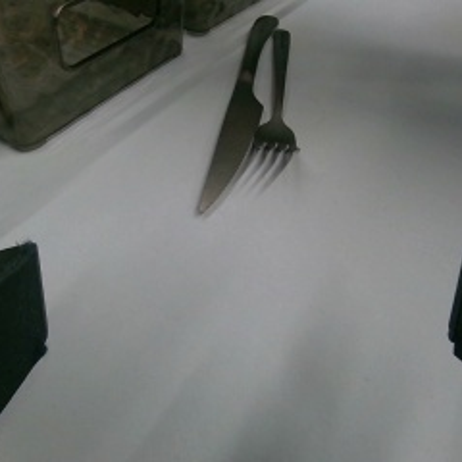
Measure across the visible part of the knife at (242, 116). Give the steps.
Physical size: about 2.0 cm
Edges: (227, 112), (259, 121)
Apparent size = sqrt((259 - 227)^2 + (121 - 112)^2) = 33 px
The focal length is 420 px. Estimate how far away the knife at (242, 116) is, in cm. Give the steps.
Distance = focal length * physical size / apparent size = 420 * 2.0 / 33 = 25.5 cm
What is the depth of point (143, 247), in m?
0.185
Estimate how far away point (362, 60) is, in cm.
31.9
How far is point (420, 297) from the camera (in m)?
0.177
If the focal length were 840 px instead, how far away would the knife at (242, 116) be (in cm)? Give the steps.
Distance = focal length * physical size / apparent size = 840 * 2.0 / 33 = 50.9 cm
